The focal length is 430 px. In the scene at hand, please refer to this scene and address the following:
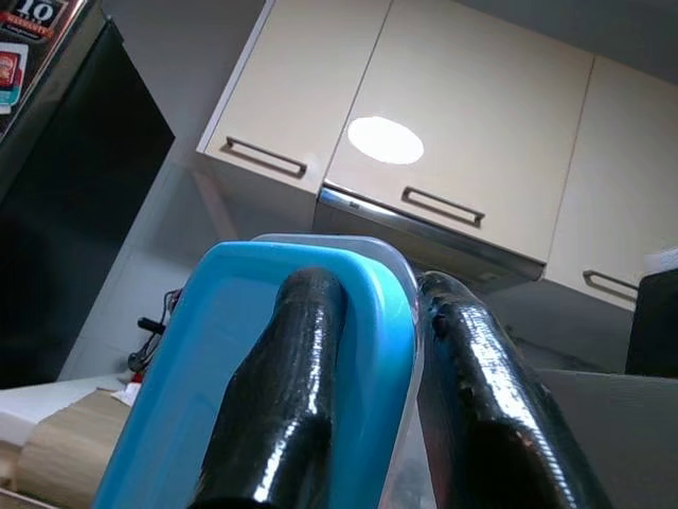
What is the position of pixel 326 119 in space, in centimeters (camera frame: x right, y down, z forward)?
(-2.8, -28.7, 94.4)

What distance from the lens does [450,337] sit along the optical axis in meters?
0.073

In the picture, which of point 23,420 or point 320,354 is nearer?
point 320,354

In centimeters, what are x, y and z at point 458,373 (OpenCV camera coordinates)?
(1.8, 1.9, 6.6)

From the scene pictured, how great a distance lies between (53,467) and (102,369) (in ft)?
1.796

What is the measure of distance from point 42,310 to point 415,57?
3.170 feet

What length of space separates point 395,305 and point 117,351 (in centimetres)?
112.5

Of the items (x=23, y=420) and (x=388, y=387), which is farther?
(x=23, y=420)

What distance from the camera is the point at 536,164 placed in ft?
3.179

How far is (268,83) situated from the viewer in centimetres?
95.0

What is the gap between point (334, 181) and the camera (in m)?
0.910

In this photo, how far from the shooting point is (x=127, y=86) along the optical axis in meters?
0.856

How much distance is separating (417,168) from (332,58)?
1.058ft

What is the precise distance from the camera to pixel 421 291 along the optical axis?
0.312ft

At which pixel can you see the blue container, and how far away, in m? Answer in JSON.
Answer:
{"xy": [367, 366], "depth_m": 0.084}

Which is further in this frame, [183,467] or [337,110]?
[337,110]

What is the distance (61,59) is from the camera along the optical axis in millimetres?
654

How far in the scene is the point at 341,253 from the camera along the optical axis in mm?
108
